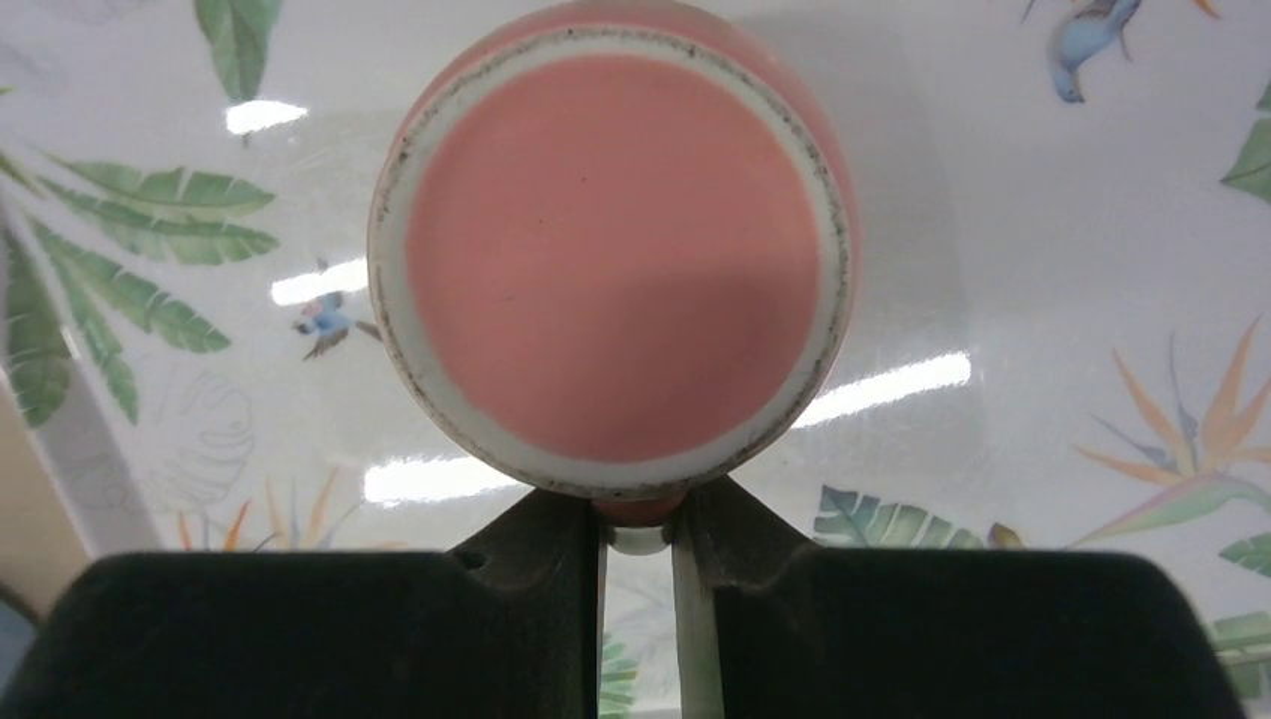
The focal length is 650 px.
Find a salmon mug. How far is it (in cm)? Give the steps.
Location: (615, 235)
Edge pixels: (367, 250), (858, 250)
Apparent size = 858 − 367 = 491 px
True size ≈ 6.3 cm
Depth = focal length × true size / apparent size = 650 × 6.3 / 491 = 8.3 cm
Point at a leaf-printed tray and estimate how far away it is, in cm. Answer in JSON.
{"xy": [1034, 415], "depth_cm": 19.2}
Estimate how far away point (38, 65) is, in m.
0.191
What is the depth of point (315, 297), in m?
0.202
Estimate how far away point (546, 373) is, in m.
0.086
